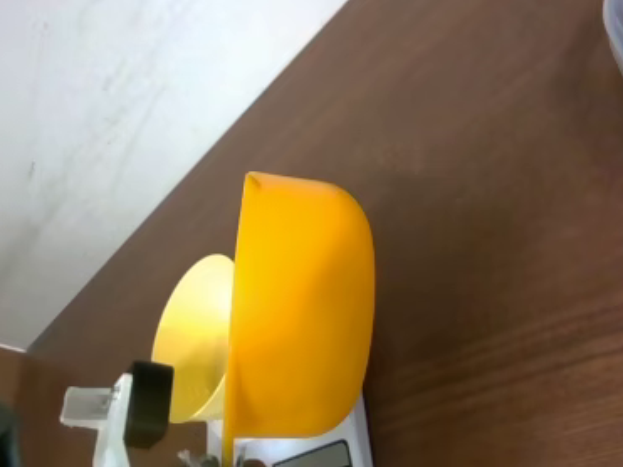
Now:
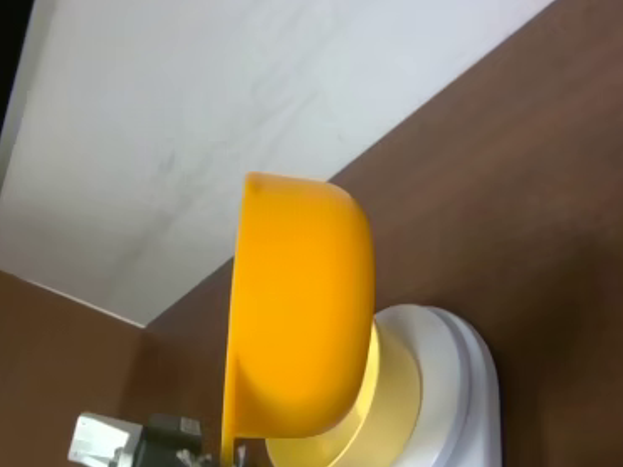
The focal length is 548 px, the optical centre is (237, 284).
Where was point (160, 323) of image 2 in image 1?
[41, 344]
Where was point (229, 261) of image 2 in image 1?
[105, 267]
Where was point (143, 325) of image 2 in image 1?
[23, 348]
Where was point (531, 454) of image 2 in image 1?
[380, 357]
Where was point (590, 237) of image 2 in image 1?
[403, 174]
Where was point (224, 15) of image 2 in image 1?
[67, 16]
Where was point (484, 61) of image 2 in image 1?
[308, 49]
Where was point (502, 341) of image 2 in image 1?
hidden
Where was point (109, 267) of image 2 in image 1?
out of view
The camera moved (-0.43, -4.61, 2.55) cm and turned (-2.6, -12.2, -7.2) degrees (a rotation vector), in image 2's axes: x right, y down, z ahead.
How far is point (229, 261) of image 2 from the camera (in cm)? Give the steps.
Same point in image 1: (105, 267)
Lens distortion: small
Without the rotation = (105, 267) rotated by (2.6, 12.2, 7.2) degrees = (228, 234)
Disparity in y = 234 − 261 = -27 px
Pixels from centre = 234 − 284 = -50 px
Depth = (focal length × move down − pixels from centre × move ahead) ÷ disparity = (548 × (-4.61) − (-50) × 2.55) ÷ (-27) = (-2526.28 − (-127.5)) ÷ (-27) = -2398.78 ÷ (-27) = 88.8 cm
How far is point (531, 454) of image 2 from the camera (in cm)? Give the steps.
Same point in image 1: (380, 357)
Lens distortion: small
Without the rotation = (380, 357) rotated by (2.6, 12.2, 7.2) degrees = (503, 363)
Disparity in y = 363 − 454 = -91 px
Pixels from centre = 363 − 284 = 79 px
Depth = (focal length × move down − pixels from centre × move ahead) ÷ disparity = (548 × (-4.61) − 79 × 2.55) ÷ (-91) = (-2526.28 − 201.45) ÷ (-91) = -2727.73 ÷ (-91) = 30.0 cm
